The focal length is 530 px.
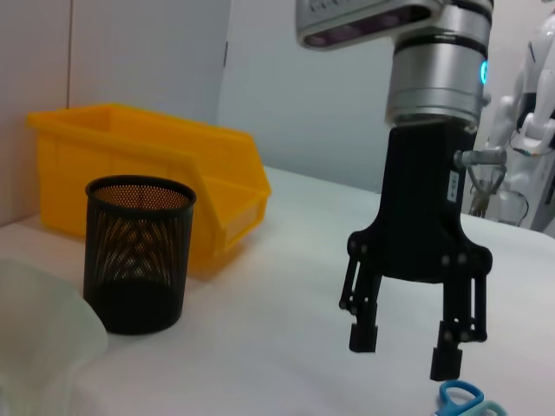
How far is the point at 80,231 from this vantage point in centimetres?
54.6

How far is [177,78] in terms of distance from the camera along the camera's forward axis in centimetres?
81.0

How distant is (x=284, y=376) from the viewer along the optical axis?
15.34 inches

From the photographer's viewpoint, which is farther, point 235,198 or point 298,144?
point 298,144

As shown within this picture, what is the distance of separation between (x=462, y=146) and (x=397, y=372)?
0.20 meters

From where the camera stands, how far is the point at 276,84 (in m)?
0.95

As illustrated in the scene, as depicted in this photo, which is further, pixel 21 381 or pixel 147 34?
pixel 147 34

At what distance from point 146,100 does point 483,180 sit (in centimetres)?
199.1

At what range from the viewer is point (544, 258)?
2.342 ft

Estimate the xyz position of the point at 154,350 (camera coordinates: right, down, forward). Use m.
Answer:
(-0.087, 0.105, 0.394)

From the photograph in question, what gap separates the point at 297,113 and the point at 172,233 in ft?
2.02

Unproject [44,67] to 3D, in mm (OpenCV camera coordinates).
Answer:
(-231, -146, 543)

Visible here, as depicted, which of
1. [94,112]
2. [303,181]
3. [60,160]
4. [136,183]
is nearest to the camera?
[136,183]

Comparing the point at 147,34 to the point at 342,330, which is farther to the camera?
the point at 147,34

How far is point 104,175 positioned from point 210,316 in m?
0.17

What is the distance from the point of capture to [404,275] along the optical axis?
0.32 metres

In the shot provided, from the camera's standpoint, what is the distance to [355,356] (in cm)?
42.8

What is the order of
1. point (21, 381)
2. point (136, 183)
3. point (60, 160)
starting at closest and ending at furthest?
1. point (21, 381)
2. point (136, 183)
3. point (60, 160)

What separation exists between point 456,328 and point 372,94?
680 mm

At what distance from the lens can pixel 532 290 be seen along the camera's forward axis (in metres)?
0.61

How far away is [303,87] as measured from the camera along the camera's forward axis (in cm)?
94.4

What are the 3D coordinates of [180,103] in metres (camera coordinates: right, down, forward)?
(-0.144, -0.169, 0.841)

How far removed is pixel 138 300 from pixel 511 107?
2.22 meters
